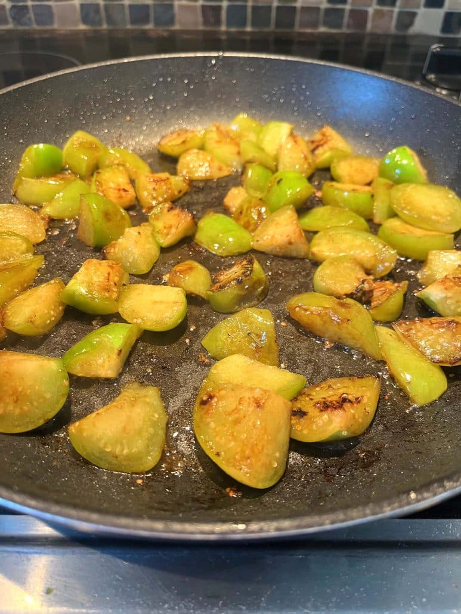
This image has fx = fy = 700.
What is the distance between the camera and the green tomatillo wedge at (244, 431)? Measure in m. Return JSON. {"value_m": 0.246}
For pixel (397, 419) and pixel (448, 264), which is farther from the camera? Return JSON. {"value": "pixel (448, 264)"}
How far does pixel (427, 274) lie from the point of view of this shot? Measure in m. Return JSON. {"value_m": 0.330}
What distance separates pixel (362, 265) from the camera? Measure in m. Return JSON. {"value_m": 0.333}
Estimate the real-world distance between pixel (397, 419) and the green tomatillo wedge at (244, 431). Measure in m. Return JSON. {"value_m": 0.068}
